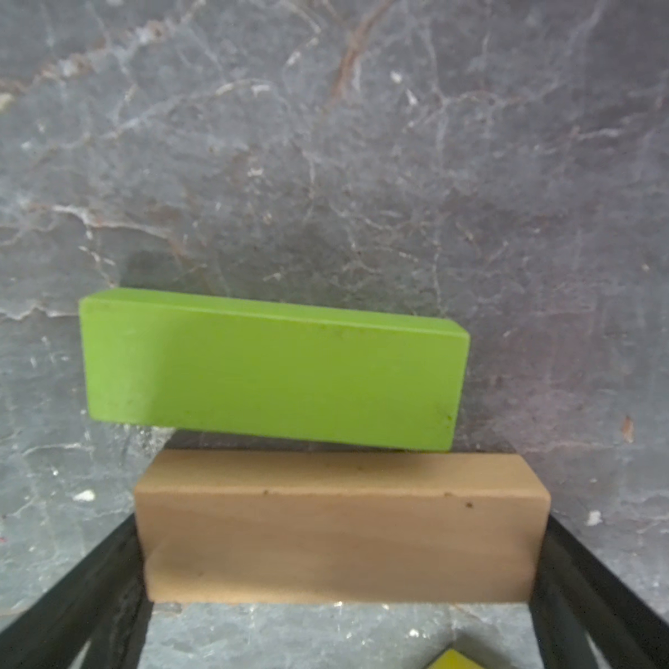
Input: Right or left: which way to slide the gripper toward the green wooden block located at [272, 371]?
Output: Left
Input: In this image, is the plain tan wooden block located at [339, 526] less than 2.6 cm from the tips of the fingers? True or false?
Output: True
Input: vertical gripper-frame offset to the green wooden block located at [272, 371]? A rough figure will do.
Output: 5 cm up
